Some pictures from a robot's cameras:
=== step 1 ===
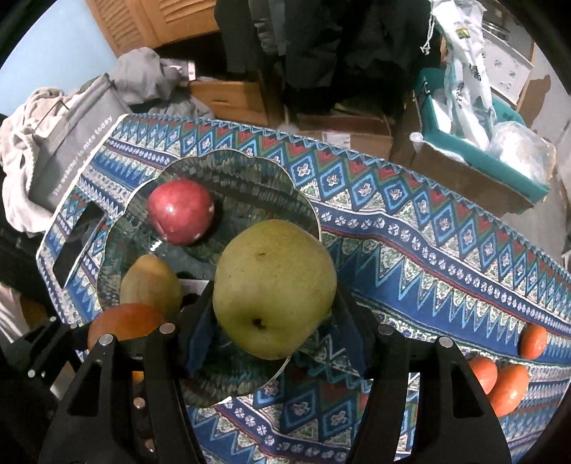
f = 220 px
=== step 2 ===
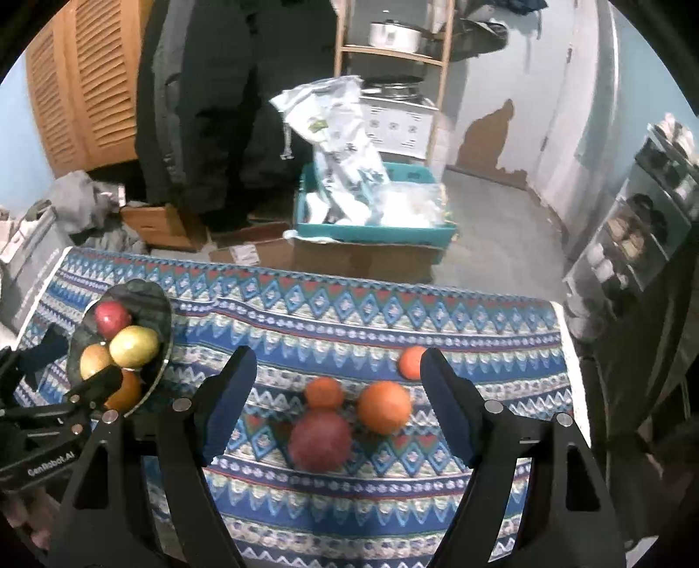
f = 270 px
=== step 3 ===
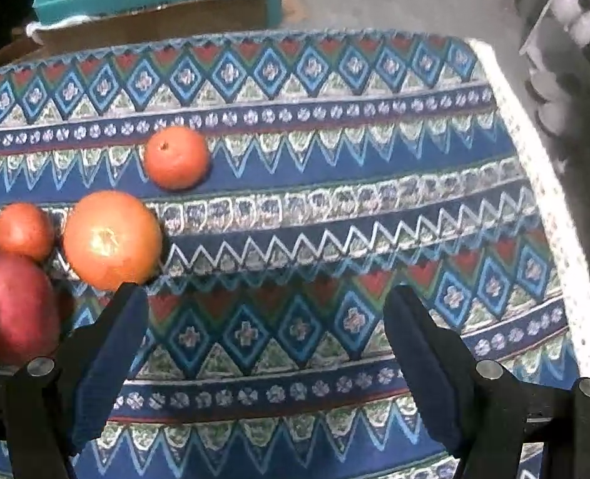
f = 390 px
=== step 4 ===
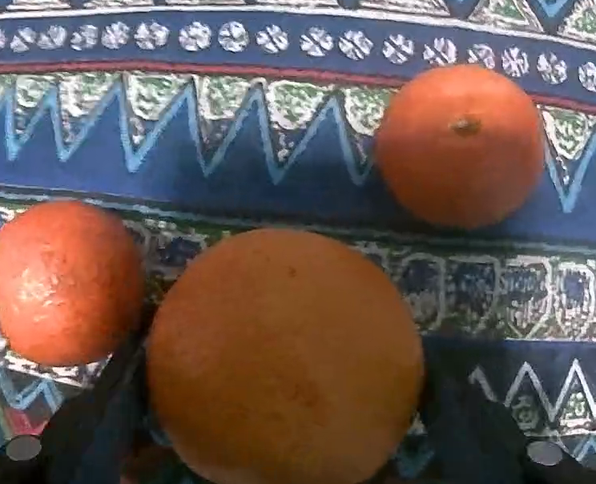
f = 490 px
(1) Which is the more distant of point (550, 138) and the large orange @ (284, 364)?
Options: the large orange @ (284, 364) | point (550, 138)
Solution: point (550, 138)
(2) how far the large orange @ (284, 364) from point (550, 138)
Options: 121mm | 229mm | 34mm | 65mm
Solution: 121mm
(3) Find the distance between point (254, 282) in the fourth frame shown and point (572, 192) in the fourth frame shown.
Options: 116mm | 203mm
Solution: 116mm
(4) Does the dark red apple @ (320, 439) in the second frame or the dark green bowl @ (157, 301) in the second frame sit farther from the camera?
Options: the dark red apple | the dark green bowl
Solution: the dark green bowl
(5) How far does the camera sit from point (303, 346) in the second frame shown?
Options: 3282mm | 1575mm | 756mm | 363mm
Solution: 363mm
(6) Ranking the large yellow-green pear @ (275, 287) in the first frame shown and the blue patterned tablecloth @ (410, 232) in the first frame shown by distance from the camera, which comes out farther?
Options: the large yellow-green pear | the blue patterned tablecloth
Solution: the blue patterned tablecloth
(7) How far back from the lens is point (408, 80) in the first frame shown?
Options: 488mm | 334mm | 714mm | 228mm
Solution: 334mm
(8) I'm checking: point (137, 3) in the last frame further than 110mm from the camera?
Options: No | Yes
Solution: Yes
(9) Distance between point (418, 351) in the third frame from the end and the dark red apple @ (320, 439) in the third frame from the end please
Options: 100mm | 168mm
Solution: 168mm
